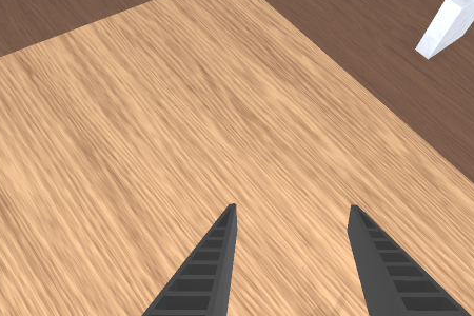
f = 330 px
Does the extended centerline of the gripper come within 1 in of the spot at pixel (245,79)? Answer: No
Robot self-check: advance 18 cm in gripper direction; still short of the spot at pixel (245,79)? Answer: Yes
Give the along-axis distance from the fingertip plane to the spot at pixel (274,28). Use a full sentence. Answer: In the pointing direction, the distance still to close between the jaws and the spot at pixel (274,28) is 43.9 cm.
